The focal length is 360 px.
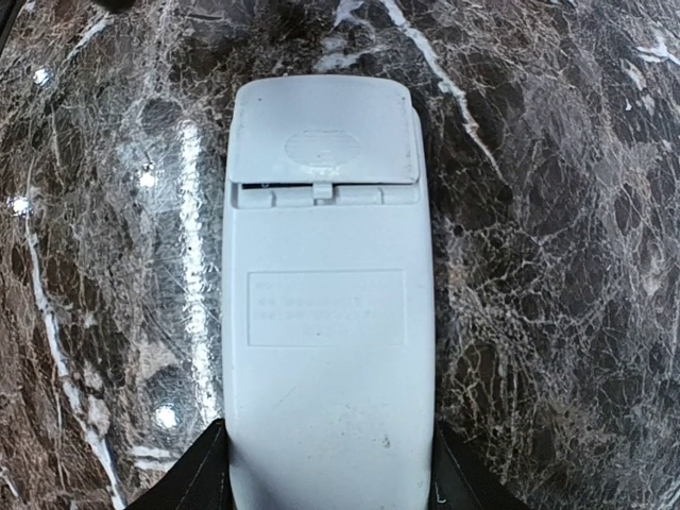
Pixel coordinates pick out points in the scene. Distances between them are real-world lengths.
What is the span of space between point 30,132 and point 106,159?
0.06m

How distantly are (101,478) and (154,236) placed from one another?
94 mm

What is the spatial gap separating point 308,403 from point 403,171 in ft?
0.20

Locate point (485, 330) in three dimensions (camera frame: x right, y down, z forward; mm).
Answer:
(46, 22, 100)

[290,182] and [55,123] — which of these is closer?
[290,182]

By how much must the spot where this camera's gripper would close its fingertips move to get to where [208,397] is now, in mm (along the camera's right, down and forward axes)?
(-38, -8, 8)

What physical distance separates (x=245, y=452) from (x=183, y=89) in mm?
121

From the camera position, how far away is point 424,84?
11.2 centimetres

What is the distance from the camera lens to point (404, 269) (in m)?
0.09

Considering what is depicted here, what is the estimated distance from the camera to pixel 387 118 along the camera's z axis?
9.2cm

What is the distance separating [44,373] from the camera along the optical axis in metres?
0.11

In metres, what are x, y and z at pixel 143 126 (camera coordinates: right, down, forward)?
(-0.068, -0.047, 0.116)

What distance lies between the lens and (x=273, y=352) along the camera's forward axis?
84 millimetres

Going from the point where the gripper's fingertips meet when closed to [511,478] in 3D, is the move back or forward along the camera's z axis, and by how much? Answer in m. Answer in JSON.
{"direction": "back", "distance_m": 0.033}

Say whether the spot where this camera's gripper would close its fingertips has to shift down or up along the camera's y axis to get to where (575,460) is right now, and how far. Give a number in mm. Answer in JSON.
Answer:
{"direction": "down", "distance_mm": 18}

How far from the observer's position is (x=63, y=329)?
0.353 feet

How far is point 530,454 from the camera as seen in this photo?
0.09 m

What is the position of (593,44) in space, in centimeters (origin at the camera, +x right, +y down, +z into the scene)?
(11.6, -9.3, 11.2)

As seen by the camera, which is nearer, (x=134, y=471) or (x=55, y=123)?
(x=134, y=471)

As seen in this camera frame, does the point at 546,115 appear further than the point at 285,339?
Yes

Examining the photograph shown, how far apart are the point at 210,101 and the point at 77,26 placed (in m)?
0.11

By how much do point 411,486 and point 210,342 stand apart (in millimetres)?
70

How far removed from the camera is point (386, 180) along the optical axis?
0.09 meters

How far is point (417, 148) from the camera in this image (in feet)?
0.30

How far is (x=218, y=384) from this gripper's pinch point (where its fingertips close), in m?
0.04
